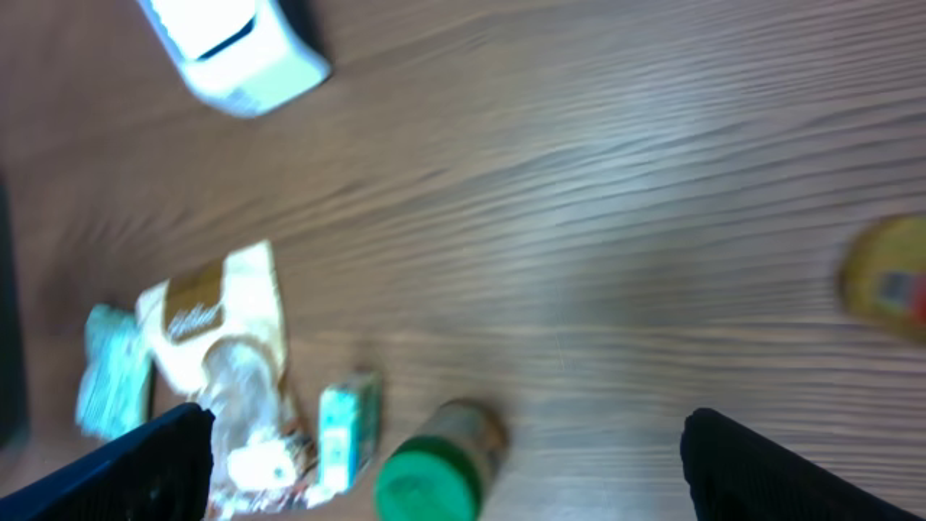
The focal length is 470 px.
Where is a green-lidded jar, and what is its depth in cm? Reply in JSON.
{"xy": [439, 475], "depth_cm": 26.9}
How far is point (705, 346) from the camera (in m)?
0.295
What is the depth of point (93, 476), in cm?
6.5
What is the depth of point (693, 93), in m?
0.286
